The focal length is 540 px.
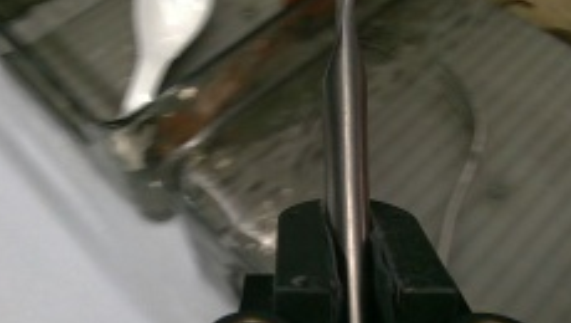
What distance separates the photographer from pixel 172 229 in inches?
9.85

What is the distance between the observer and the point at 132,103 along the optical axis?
0.881 feet

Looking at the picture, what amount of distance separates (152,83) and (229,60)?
0.08m

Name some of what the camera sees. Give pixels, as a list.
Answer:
- knife (348, 167)

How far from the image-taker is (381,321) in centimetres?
8.1

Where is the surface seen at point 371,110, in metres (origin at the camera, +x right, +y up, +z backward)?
(0.045, 0.026, -0.287)

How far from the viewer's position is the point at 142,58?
0.29m

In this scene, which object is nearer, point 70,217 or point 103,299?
point 103,299

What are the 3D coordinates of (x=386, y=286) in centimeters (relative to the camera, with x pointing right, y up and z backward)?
(1.5, -1.9, -8.1)

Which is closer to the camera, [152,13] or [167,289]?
[167,289]

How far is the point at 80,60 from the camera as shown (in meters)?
0.31

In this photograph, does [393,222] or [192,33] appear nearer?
[393,222]

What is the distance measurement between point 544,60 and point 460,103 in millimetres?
60

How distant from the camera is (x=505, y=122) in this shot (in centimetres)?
28.2

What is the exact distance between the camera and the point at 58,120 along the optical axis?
273 mm

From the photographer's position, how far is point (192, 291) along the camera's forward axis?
233mm

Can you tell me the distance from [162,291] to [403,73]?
0.17 meters

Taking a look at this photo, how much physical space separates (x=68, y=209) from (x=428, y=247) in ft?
0.70
